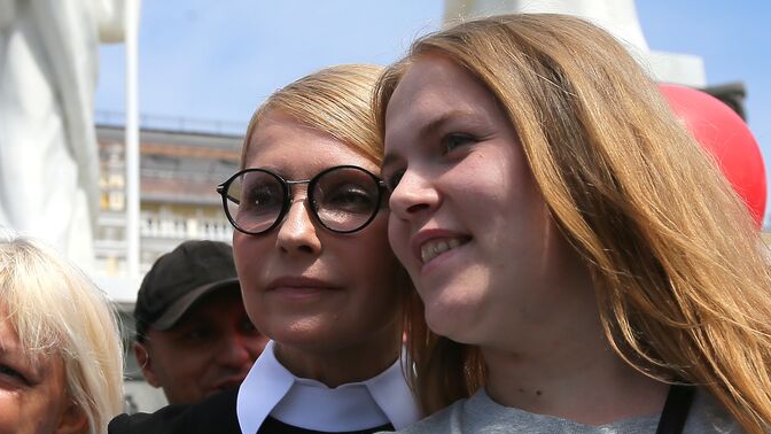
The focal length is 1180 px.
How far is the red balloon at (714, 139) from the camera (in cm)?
251.4
